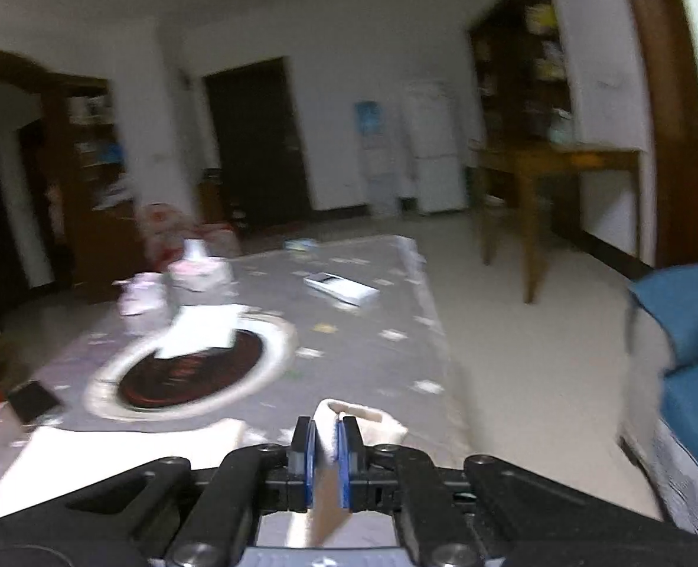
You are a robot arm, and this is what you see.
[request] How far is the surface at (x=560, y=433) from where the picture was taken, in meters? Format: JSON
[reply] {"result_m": 1.248}
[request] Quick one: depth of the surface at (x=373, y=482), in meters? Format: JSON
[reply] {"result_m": 0.089}
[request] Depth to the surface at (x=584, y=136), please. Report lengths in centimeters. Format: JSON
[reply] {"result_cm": 248.8}
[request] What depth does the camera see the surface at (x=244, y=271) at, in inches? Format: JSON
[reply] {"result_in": 40.4}
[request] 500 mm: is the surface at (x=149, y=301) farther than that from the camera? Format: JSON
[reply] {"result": true}
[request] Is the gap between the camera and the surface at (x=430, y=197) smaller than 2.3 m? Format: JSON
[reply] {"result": false}
